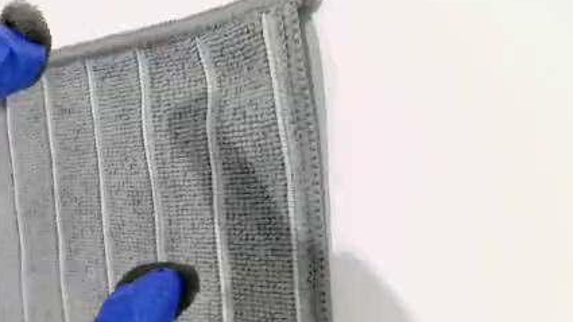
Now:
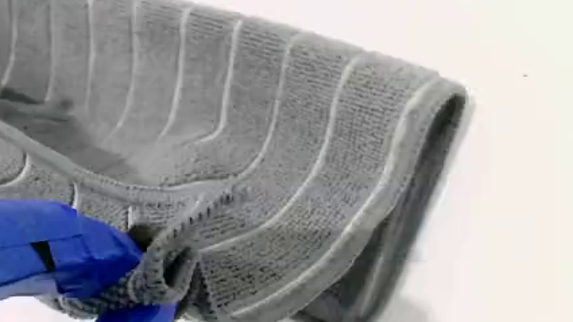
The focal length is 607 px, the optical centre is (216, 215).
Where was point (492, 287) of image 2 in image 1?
out of view
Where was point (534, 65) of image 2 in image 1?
out of view
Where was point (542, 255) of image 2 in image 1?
out of view
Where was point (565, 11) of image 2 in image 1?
out of view
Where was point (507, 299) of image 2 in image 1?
out of view
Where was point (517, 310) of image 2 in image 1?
out of view
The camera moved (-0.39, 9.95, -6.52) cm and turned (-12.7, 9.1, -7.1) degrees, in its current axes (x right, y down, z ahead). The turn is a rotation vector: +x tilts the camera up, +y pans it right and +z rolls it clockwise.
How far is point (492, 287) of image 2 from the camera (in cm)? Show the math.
Match in image 1: out of view, so can't triangulate
Depth ≈ 18.6 cm
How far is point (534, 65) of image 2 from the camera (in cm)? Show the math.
Match in image 1: out of view, so can't triangulate
Depth ≈ 17.9 cm
